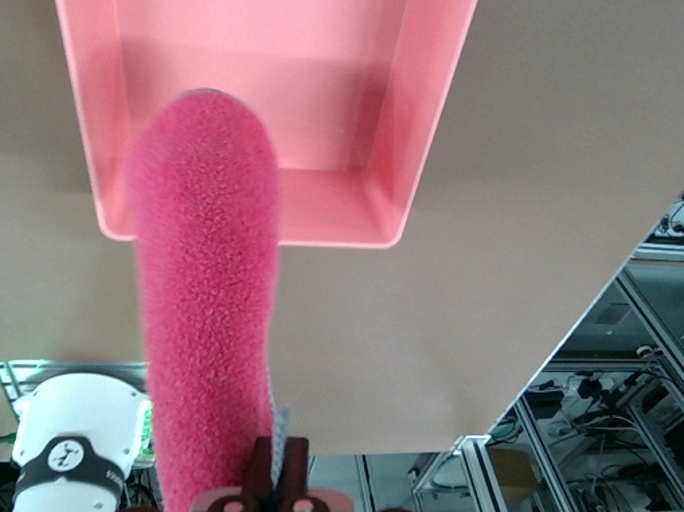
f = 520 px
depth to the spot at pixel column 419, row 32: 391 millimetres.
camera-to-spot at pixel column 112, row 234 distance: 394 millimetres.
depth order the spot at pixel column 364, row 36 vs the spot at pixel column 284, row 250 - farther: The spot at pixel column 284, row 250.
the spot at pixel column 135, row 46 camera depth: 400 millimetres.
